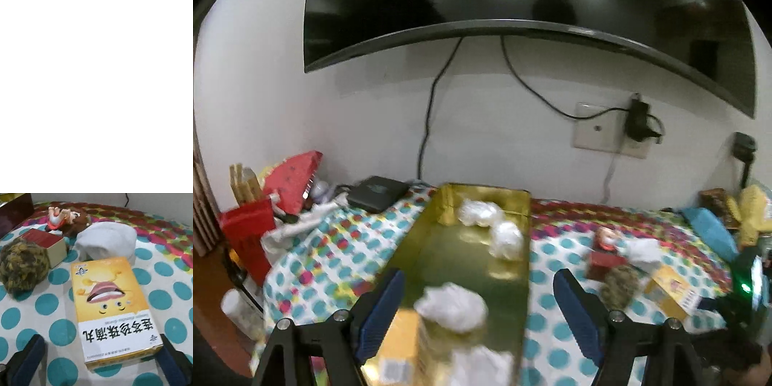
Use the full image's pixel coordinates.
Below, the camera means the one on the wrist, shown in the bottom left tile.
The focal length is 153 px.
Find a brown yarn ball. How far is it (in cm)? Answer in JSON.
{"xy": [22, 265], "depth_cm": 12.1}
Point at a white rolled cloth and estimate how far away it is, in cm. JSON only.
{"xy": [107, 242], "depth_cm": 13.7}
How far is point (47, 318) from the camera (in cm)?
13.2
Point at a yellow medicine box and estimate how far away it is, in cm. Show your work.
Location: (109, 307)
Edge pixels: (76, 317), (146, 302)
Apparent span = √((146 − 76)² + (317 − 302)²) = 72 px
True span ≈ 5.0 cm
Distance = focal length × true span / apparent span = 153 × 5.0 / 72 = 10.6 cm
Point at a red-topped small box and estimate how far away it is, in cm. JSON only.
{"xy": [49, 245], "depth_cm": 15.2}
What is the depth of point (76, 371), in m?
0.105
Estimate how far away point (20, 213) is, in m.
0.238
